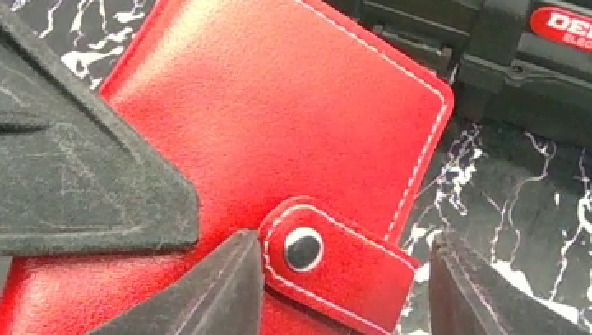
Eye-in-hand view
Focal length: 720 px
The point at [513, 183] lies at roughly 20.5 in from the camera.
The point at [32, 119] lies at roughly 5.2 in from the camera.
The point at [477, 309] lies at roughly 3.8 in from the camera.
